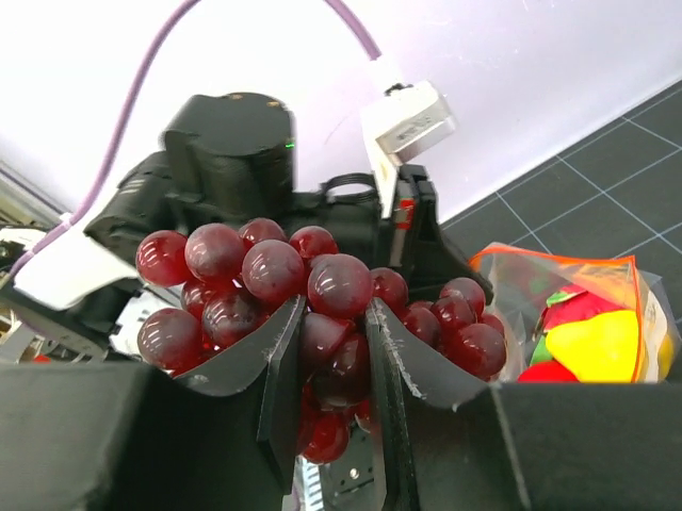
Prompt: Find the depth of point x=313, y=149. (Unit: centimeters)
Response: 67.4 cm

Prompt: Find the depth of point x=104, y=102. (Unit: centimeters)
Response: 60.2 cm

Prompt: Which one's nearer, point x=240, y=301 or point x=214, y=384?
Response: point x=214, y=384

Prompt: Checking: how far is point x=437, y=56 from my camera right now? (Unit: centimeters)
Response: 60.9 cm

